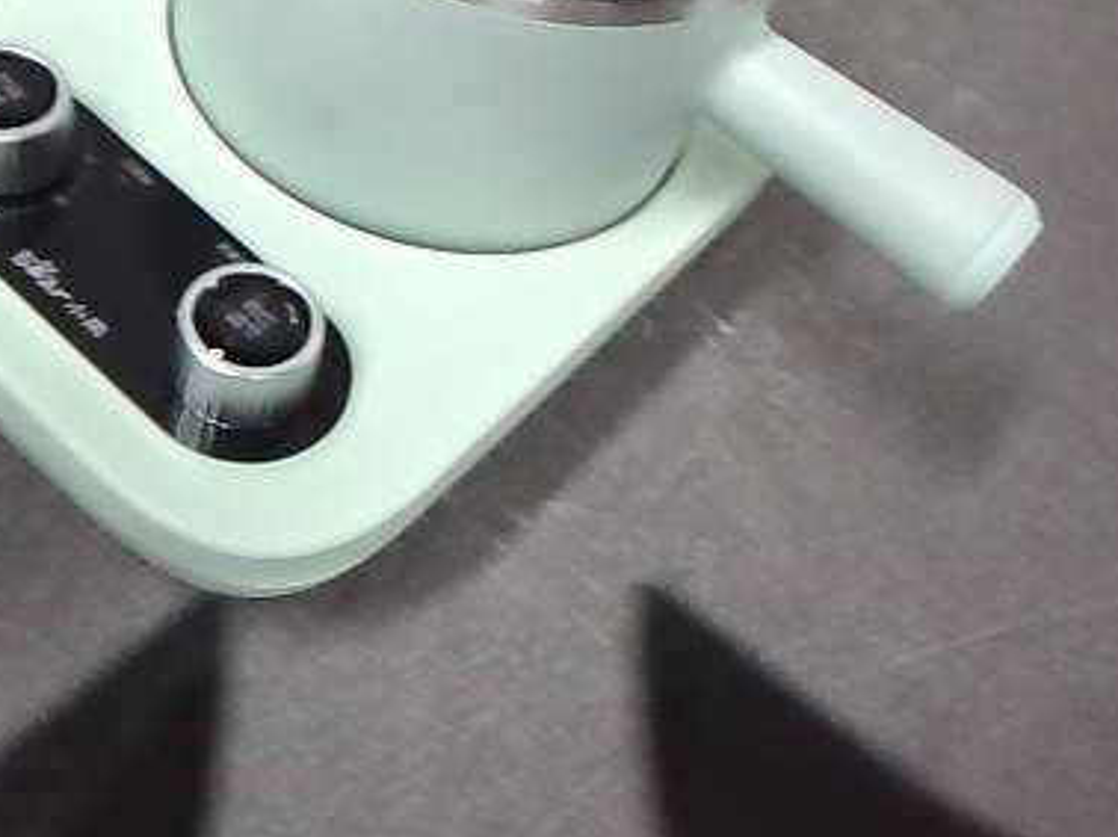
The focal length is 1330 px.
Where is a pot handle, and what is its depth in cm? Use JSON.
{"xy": [888, 178], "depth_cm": 30.9}
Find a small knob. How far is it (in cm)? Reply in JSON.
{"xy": [1, 119], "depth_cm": 30.8}
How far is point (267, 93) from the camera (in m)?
0.325
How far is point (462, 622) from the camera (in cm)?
34.4
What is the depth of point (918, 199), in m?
0.306
